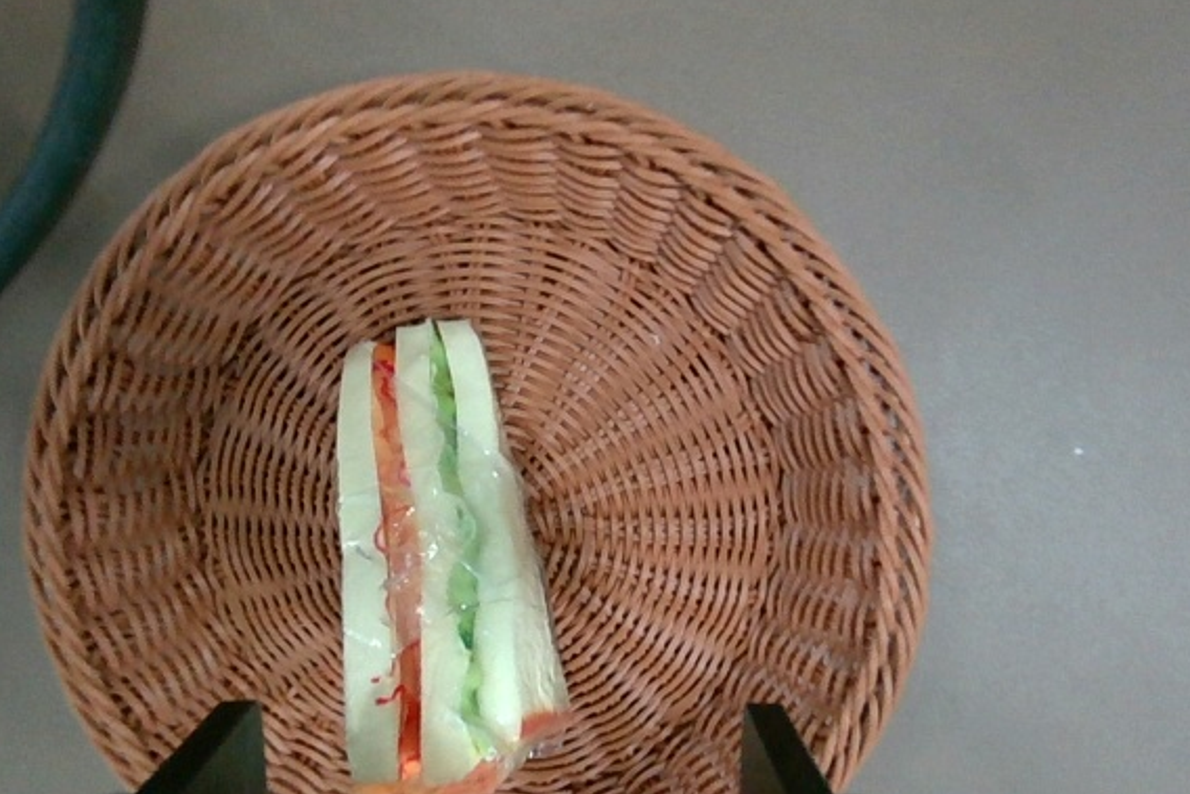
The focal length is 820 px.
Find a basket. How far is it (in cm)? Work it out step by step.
Position in the image: (700, 382)
Edge pixels: (26, 509), (927, 509)
Span in pixels = 927 - 26 = 901 px
Real span ≈ 29.1 cm
Depth = focal length * real span / span in pixels = 820 * 29.1 / 901 = 26.5 cm
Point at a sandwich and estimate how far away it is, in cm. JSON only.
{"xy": [453, 673], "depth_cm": 20.2}
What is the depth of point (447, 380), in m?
0.258
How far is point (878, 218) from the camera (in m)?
0.292
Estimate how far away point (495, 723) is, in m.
0.198
